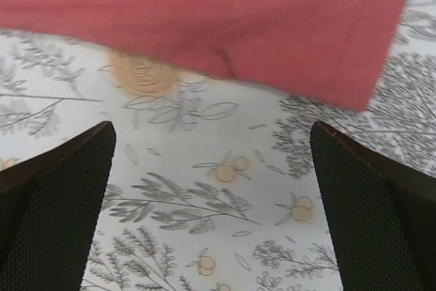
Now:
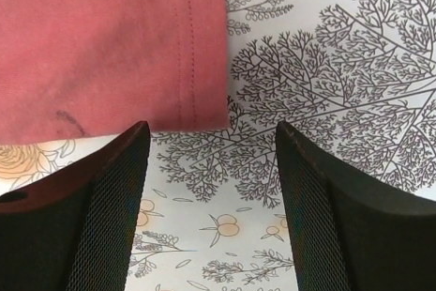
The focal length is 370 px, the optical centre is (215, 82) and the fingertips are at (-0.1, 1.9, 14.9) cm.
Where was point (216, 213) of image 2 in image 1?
[298, 193]
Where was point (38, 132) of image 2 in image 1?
[193, 60]
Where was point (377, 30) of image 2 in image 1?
out of view
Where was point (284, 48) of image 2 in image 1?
[425, 68]
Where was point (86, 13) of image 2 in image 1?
out of view
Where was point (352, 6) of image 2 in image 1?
out of view
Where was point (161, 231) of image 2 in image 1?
[240, 194]
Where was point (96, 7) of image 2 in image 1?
out of view
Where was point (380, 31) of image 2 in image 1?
out of view
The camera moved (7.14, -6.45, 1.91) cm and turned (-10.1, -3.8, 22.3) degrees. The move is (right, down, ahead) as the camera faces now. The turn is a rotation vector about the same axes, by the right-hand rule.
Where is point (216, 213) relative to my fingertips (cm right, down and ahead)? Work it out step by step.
Same point in image 1: (298, 193)
Lens distortion: small
Without the rotation = (298, 193) rotated by (10.1, 3.8, -22.3) degrees = (344, 84)
Parallax in y = 84 - 213 = -129 px
Pixels from centre = 84 - 82 = 2 px
Depth = (focal length · move down - pixels from centre · move ahead) / parallax = (370 · (-6.45) - 2 · 1.91) / (-129) = (-2386.5 - 3.82) / (-129) = -2390.32 / (-129) = 18.5 cm
Right of the camera = (x - centre x) · depth / focal length = (216 - 215) · 18.5 / 370 = 0.1 cm
Down from the camera = (y - centre y) · depth / focal length = (213 - 82) · 18.5 / 370 = 6.5 cm
From the fingertips = (right, down, depth) - fingertips = (0.1, 6.5, 18.5) - (-0.1, 1.9, 14.9) = (0.2, 4.6, 3.6) cm
If I closed now, would that point be between the fingertips? no
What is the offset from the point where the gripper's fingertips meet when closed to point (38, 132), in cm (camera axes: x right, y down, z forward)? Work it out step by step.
Same point in image 1: (193, 60)
Lens distortion: small
Without the rotation = (193, 60) rotated by (10.1, 3.8, -22.3) degrees = (197, 1)
Parallax in x = 197 - 38 = 159 px
Pixels from centre = 197 - 215 = -18 px
Depth = (focal length · move right - pixels from centre · move ahead) / parallax = (370 · 7.14 - (-18) · 1.91) / 159 = (2641.8 - (-34.38)) / 159 = 2676.18 / 159 = 16.8 cm
Right of the camera = (x - centre x) · depth / focal length = (38 - 215) · 16.8 / 370 = -8.0 cm
Down from the camera = (y - centre y) · depth / focal length = (132 - 82) · 16.8 / 370 = 2.3 cm
From the fingertips = (right, down, depth) - fingertips = (-8.0, 2.3, 16.8) - (-0.1, 1.9, 14.9) = (-7.9, 0.4, 1.9) cm
If I closed now, would that point be between the fingertips? no
